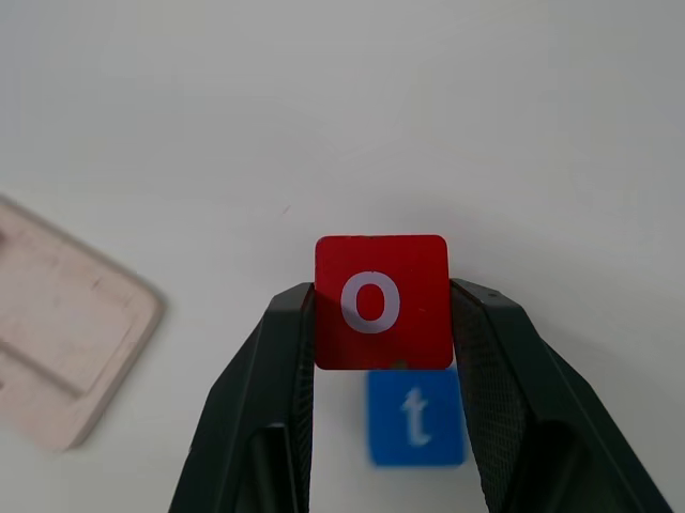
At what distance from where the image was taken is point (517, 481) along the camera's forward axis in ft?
0.211

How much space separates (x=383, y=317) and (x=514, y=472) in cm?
3.9

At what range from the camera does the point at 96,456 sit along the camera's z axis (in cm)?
14.0

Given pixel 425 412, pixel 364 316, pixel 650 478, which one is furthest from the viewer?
pixel 425 412

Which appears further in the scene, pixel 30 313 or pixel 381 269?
pixel 30 313

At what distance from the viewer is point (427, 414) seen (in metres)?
0.132

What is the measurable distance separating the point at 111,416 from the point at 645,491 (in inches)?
5.87

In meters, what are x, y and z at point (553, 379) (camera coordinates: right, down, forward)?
(0.033, 0.019, 0.063)

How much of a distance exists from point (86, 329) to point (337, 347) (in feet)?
0.345

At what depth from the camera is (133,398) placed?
14.4cm

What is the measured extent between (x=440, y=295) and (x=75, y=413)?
130mm

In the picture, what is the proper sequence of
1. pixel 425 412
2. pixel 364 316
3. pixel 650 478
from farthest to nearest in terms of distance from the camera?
1. pixel 425 412
2. pixel 364 316
3. pixel 650 478

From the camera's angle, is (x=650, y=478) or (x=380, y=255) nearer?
(x=650, y=478)

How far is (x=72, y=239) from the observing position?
6.15 inches

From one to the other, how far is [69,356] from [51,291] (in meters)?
0.025

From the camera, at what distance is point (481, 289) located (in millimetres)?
91

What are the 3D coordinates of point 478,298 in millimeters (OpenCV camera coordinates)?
(28, 8, 82)

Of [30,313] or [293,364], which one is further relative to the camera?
[30,313]

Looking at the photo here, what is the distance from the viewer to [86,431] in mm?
142

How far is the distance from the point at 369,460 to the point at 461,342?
0.070 m

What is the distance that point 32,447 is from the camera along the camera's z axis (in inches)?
5.50

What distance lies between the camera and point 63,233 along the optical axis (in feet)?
0.515

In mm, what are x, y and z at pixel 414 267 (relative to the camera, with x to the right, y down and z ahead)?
(18, 2, 95)
